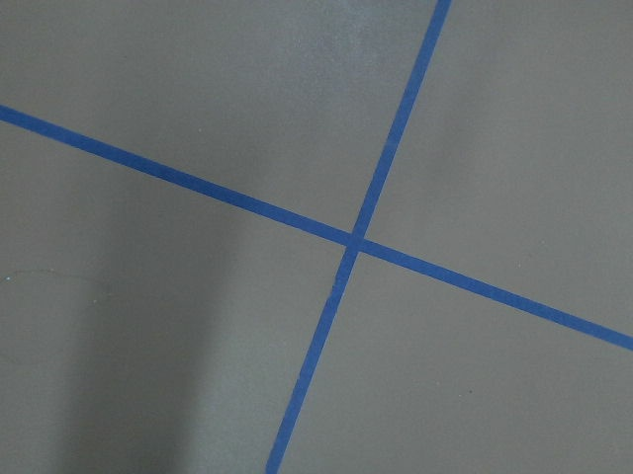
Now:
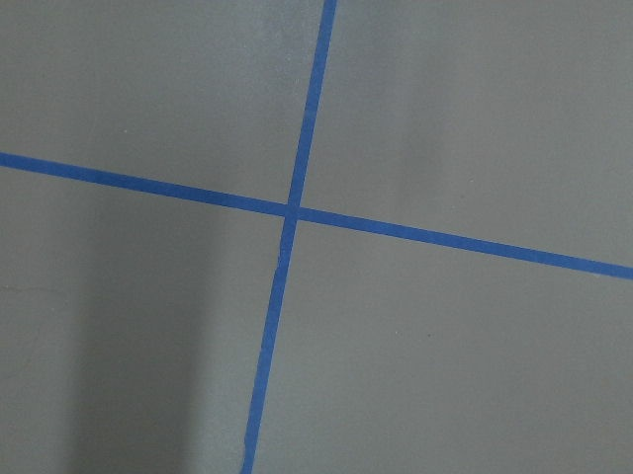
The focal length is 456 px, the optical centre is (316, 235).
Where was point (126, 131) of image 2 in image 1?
[200, 130]
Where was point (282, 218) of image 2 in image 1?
[343, 247]
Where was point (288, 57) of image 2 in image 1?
[380, 81]
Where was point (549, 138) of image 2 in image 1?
[629, 211]
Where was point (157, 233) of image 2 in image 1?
[214, 241]
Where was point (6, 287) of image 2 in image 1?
[50, 271]
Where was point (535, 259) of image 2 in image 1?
[591, 332]
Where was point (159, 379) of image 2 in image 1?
[190, 391]
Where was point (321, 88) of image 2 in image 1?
[408, 119]
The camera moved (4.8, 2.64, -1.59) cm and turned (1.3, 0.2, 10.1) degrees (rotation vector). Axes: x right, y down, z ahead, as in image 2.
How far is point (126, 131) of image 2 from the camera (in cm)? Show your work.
Same point in image 1: (200, 130)
Lens distortion: small
Without the rotation = (200, 130) rotated by (-1.3, -0.2, -10.1) degrees = (183, 163)
Disparity in x = 183 − 126 = 57 px
Pixels from centre = 183 − 316 = -133 px
Depth = (focal length × move right − pixels from centre × move ahead) ÷ disparity = (456 × 4.8 − (-133) × (-1.59)) ÷ 57 = (2188.8 − 211.47) ÷ 57 = 1977.33 ÷ 57 = 34.7 cm
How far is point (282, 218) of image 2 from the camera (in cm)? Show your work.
Same point in image 1: (343, 247)
Lens distortion: small
Without the rotation = (343, 247) rotated by (-1.3, -0.2, -10.1) degrees = (344, 253)
Disparity in x = 344 − 282 = 62 px
Pixels from centre = 344 − 316 = 28 px
Depth = (focal length × move right − pixels from centre × move ahead) ÷ disparity = (456 × 4.8 − 28 × (-1.59)) ÷ 62 = (2188.8 − (-44.52)) ÷ 62 = 2233.32 ÷ 62 = 36.0 cm
